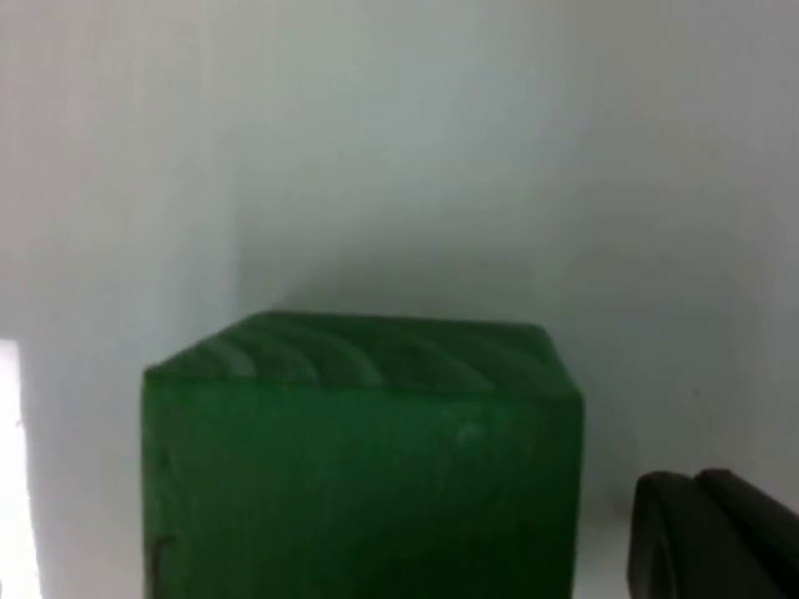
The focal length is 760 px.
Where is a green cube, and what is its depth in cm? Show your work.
Location: (362, 456)
Edges: (142, 455), (581, 455)
Span in pixels = 581 − 142 = 439 px
Physical span ≈ 4.9 cm
Depth = focal length × physical span / span in pixels = 760 × 4.9 / 439 = 8.5 cm
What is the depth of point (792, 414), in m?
0.126
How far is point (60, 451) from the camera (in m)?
0.142
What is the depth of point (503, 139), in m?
0.126
